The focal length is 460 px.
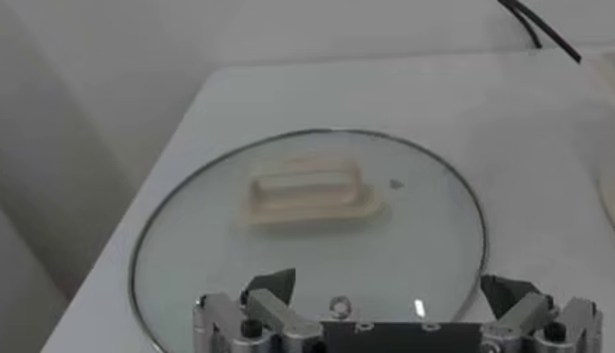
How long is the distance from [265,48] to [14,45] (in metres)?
0.336

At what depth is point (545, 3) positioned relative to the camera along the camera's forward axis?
563mm

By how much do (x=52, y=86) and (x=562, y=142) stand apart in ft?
2.214

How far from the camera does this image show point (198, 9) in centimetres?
61.3

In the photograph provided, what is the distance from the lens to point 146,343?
33.1 cm

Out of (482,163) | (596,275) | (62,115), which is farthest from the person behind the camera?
(62,115)

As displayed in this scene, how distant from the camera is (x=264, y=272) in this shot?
13.92 inches

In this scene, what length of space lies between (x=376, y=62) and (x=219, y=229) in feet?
1.104

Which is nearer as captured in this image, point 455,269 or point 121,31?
point 455,269

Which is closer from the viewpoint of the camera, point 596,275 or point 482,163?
point 596,275

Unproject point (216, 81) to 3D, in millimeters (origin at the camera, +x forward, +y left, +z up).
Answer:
(630, 118, 126)

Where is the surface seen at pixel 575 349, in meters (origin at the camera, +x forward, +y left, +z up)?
(0.142, -0.088, -0.057)

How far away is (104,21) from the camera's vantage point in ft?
2.079

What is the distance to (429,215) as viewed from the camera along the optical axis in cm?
37.3

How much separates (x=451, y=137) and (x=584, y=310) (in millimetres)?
313

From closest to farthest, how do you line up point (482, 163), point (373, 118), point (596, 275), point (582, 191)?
point (596, 275) → point (582, 191) → point (482, 163) → point (373, 118)

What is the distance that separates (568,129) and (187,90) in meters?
0.505

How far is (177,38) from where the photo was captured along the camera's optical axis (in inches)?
25.17

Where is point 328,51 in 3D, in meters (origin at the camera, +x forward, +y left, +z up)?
(0.630, -0.030, 0.171)

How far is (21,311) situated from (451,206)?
631mm

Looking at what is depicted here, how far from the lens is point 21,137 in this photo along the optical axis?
75.7cm

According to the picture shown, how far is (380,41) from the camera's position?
0.615m

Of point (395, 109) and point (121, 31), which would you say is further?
point (121, 31)
